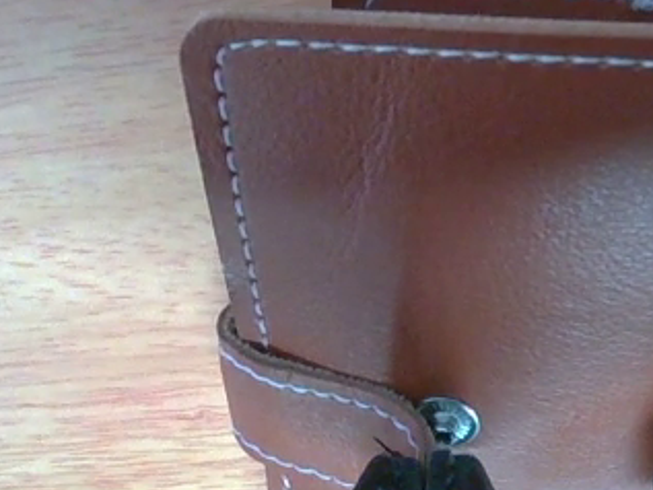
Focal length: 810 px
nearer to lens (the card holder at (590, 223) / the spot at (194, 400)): card holder at (590, 223)
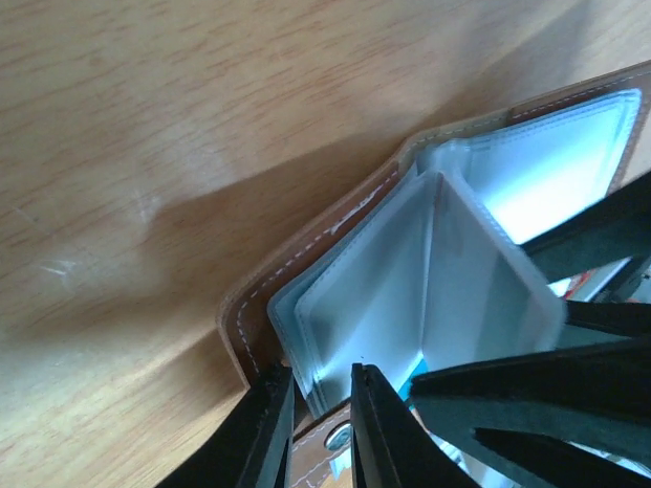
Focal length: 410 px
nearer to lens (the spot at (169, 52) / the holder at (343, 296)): spot at (169, 52)
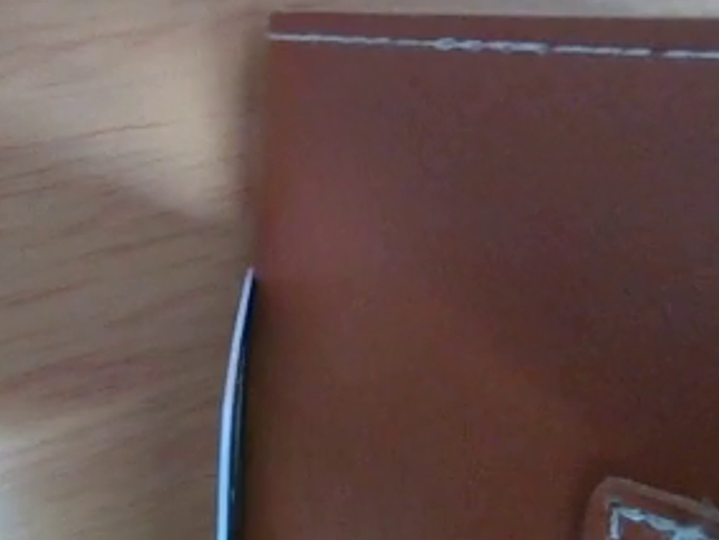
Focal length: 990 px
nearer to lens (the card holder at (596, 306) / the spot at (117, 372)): card holder at (596, 306)
